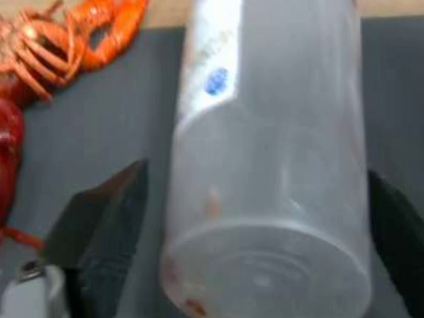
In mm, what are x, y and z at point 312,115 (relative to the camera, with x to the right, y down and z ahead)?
(28, -9, 97)

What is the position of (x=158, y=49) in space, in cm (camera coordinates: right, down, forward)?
(-3.3, -5.0, 21.6)

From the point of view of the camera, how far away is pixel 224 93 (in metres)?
0.102

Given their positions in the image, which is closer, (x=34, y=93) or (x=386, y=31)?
(x=34, y=93)

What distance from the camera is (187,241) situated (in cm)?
9.5

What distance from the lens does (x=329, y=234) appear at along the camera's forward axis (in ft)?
0.292

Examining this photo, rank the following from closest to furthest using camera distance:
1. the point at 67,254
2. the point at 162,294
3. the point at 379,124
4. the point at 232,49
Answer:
the point at 67,254, the point at 232,49, the point at 162,294, the point at 379,124

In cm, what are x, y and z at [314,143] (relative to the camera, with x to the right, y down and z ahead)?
(2.8, -0.3, 9.6)

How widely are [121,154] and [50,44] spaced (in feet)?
0.203

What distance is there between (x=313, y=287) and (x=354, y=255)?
0.014 metres

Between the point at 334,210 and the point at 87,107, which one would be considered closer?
the point at 334,210

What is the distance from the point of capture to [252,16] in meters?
0.107

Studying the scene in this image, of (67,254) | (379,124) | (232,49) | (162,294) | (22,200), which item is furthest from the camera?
(379,124)

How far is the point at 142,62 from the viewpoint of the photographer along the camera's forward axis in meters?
0.208

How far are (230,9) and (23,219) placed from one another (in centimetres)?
10.5

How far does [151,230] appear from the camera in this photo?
0.142 metres

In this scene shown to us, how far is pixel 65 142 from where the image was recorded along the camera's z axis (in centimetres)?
17.0

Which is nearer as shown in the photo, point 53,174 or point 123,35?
point 53,174

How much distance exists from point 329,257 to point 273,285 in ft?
0.057

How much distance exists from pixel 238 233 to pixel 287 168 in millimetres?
18

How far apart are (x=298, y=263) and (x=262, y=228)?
14mm

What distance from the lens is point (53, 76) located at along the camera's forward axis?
18.2 cm

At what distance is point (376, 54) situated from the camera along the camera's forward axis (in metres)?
0.210
